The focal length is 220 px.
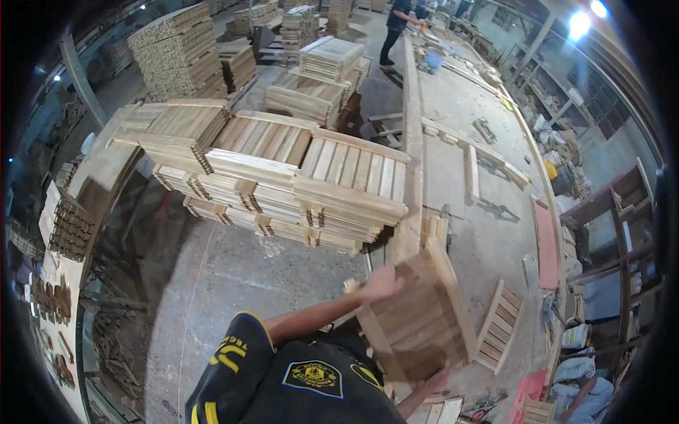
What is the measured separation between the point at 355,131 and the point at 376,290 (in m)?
1.769

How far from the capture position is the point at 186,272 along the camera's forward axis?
4.123 feet

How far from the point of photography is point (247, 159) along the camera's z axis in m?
0.761

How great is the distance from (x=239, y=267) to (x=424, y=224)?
47.69 inches

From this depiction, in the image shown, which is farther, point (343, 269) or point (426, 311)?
point (343, 269)

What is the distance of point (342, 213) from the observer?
85.6 centimetres

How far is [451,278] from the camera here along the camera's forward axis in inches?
21.36

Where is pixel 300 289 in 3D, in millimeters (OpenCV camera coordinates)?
(-261, 479, 1400)

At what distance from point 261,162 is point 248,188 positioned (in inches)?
5.40

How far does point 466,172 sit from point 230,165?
118.7 centimetres

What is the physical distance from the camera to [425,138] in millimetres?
1100

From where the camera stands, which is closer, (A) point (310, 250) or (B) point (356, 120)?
(A) point (310, 250)

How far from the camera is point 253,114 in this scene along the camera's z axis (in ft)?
2.815

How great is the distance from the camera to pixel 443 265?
1.806ft

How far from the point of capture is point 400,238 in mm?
820

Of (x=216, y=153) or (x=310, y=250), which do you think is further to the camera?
(x=310, y=250)

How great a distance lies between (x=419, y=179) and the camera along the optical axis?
925 millimetres

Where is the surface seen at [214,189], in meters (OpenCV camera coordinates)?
(-0.580, -0.139, 0.891)

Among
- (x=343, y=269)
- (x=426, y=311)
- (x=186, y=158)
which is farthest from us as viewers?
(x=343, y=269)

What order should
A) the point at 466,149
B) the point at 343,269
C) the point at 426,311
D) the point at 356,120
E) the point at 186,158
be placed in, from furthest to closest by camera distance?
the point at 356,120 > the point at 343,269 > the point at 466,149 > the point at 186,158 > the point at 426,311

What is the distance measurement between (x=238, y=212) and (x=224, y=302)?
660 millimetres

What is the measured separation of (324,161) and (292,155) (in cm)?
13.1

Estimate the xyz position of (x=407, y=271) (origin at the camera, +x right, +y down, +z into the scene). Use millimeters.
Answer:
(179, 140, 542)
